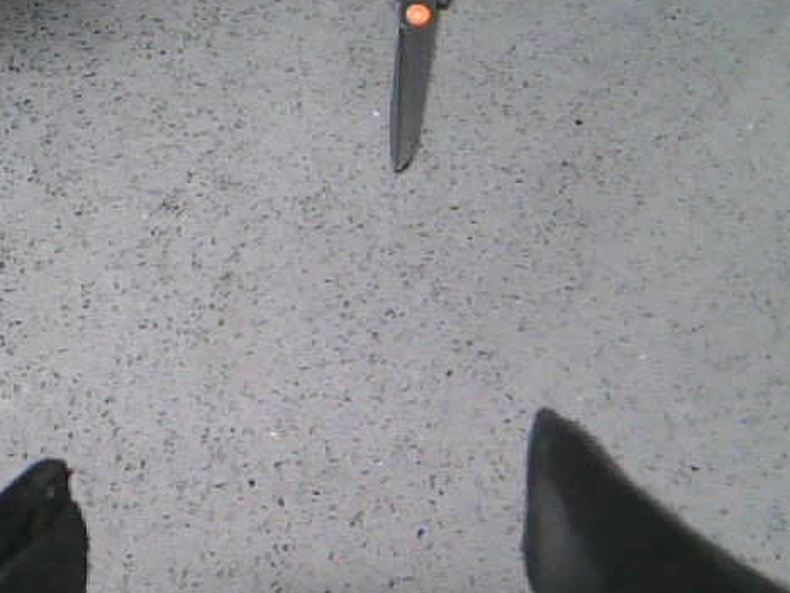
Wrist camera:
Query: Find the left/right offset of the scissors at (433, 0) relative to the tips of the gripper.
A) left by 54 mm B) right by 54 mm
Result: B
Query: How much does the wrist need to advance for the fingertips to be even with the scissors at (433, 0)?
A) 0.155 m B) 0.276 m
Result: B
